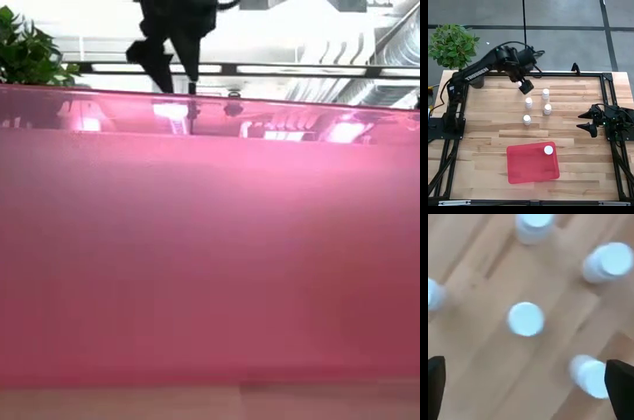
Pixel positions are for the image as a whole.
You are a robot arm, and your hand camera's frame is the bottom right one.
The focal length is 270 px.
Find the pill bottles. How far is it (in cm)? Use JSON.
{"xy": [525, 319], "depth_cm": 28.9}
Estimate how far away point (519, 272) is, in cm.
35.8
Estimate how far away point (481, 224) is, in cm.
35.4
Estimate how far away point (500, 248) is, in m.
0.36
